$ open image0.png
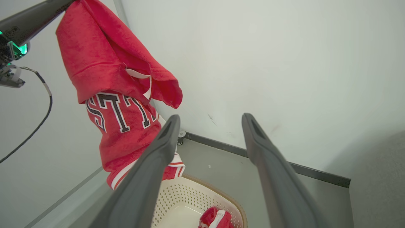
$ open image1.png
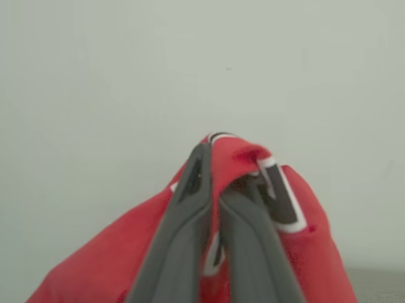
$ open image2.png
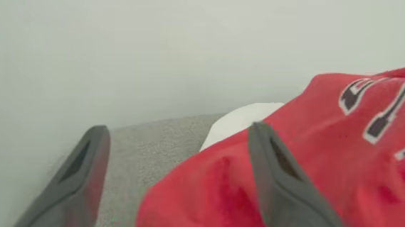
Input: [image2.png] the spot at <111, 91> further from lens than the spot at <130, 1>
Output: yes
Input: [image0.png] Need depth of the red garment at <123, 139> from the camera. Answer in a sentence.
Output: Along the camera's viewing axis, the red garment at <123, 139> is 22.7 centimeters out.
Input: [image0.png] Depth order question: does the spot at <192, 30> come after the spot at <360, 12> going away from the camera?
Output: yes
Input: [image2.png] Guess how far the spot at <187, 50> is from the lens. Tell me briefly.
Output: The depth of the spot at <187, 50> is 34.0 centimeters.
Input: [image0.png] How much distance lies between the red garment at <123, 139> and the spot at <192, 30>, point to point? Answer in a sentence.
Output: The direct distance between the red garment at <123, 139> and the spot at <192, 30> works out to 44.8 centimeters.
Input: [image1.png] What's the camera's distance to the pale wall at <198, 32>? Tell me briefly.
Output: The pale wall at <198, 32> sits 43.9 centimeters from the camera.
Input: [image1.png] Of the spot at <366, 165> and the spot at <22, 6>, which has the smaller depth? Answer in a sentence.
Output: Checking the spot at <366, 165> against the spot at <22, 6>, the one with less depth is the spot at <22, 6>.
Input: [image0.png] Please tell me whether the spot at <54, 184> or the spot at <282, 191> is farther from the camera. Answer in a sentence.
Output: Between the spot at <54, 184> and the spot at <282, 191>, the greater distance from the camera belongs to the spot at <54, 184>.
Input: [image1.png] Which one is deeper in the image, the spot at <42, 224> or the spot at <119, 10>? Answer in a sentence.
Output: Of the spot at <119, 10> and the spot at <42, 224>, the camera is farther from the spot at <42, 224>.
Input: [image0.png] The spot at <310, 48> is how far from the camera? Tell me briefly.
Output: The depth at the spot at <310, 48> is 38.8 centimeters.
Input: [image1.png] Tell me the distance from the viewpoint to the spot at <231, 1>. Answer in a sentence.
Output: Along the camera's viewing axis, the spot at <231, 1> is 42.4 centimeters out.
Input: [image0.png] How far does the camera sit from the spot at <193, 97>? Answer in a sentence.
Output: Relative to the camera, the spot at <193, 97> sits at a depth of 69.5 centimeters.
